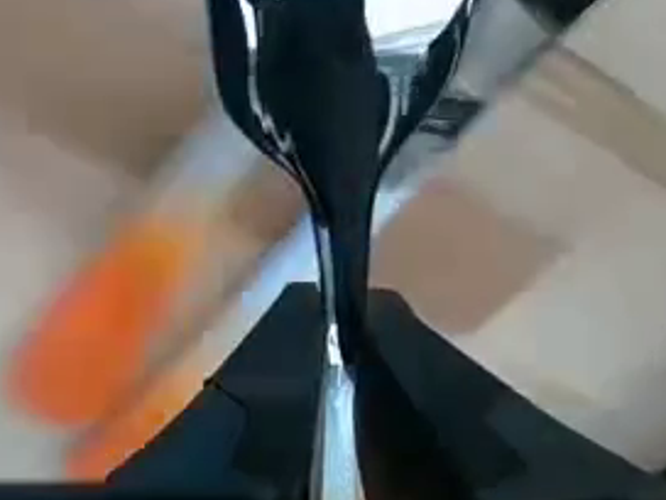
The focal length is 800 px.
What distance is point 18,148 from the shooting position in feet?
0.376

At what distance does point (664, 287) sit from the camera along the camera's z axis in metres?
0.143

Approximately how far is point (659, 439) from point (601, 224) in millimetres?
62

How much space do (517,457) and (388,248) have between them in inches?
2.77

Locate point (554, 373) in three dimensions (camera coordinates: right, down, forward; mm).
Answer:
(41, 23, 156)

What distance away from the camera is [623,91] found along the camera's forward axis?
11.7 centimetres

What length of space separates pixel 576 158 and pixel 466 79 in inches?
0.91

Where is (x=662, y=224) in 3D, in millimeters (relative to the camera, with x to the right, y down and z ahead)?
(53, -4, 134)

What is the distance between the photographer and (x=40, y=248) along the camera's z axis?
0.127 m

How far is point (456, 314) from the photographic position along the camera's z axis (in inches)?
5.67

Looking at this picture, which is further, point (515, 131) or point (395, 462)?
point (515, 131)

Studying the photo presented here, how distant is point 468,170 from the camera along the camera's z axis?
0.406 ft

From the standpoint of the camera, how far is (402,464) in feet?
0.253

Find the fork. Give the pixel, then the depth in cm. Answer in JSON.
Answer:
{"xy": [321, 13], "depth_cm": 9.0}

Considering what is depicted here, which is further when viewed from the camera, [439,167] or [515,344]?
[515,344]

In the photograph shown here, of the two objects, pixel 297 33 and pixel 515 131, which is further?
pixel 515 131

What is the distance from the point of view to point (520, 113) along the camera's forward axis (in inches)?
4.64
